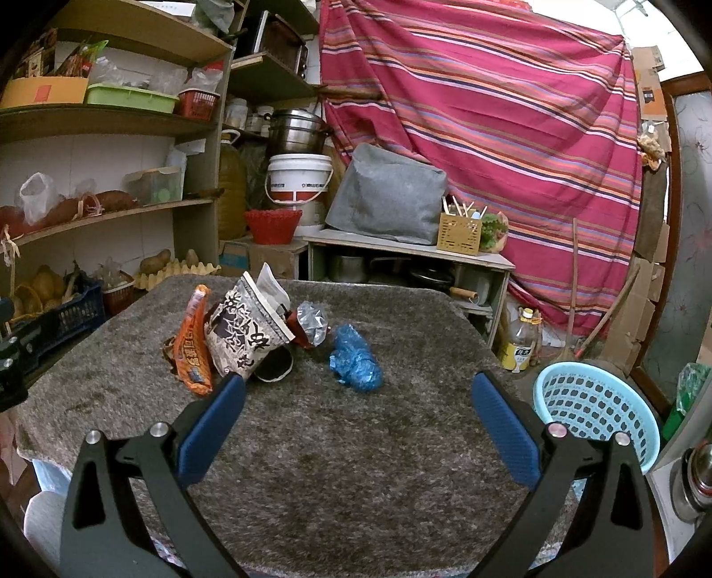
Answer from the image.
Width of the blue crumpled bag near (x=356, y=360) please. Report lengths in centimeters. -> approximately 5.3 centimeters
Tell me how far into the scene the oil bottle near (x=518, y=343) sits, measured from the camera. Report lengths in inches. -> approximately 42.3 inches
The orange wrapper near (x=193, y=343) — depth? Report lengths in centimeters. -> approximately 29.5 centimeters
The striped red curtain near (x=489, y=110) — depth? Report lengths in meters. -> approximately 0.963 meters
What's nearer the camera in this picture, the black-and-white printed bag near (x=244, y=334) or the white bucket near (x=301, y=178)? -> the black-and-white printed bag
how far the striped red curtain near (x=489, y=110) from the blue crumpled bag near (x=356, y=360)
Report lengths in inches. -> approximately 50.8 inches
